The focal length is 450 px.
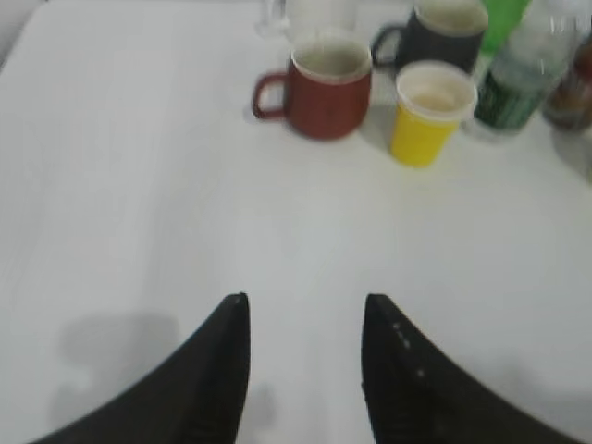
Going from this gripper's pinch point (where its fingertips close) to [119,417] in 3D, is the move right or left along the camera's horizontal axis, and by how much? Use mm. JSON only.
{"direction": "left", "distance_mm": 28}

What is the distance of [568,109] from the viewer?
1.574 ft

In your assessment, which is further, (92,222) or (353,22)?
(353,22)

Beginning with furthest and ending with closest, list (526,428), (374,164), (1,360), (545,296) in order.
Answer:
(374,164)
(545,296)
(1,360)
(526,428)

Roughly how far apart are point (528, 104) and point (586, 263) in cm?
15.2

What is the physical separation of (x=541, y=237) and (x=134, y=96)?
1.420 feet

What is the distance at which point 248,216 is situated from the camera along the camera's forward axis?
0.413 meters

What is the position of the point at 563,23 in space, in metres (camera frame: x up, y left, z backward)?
(0.149, -0.218, -0.374)

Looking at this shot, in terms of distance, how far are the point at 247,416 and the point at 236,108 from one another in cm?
31.2

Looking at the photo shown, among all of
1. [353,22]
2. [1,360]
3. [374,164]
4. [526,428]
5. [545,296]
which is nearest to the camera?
[526,428]

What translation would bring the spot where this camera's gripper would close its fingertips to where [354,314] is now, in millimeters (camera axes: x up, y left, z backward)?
(-50, -44, -241)

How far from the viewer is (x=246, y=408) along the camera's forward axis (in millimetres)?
317

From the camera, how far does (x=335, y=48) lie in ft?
1.513

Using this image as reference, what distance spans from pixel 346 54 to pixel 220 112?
0.146 m

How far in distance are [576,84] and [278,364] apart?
0.402 m

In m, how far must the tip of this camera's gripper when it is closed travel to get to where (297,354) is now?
0.233

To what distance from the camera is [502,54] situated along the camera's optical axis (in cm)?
42.3

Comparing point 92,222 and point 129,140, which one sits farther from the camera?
point 129,140

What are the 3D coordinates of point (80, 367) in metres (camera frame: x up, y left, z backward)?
(-0.115, 0.155, -0.329)

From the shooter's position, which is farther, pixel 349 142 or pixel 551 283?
pixel 349 142

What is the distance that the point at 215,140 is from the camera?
0.468 metres

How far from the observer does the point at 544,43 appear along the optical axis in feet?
1.266

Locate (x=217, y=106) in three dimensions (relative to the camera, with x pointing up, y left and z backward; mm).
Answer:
(109, 85, -498)

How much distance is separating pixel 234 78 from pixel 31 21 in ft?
0.899

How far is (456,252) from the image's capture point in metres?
0.400

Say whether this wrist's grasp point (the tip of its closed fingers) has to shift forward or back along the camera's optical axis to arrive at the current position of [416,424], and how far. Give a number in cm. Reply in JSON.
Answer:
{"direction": "back", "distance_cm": 4.7}

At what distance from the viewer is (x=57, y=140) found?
1.501 feet
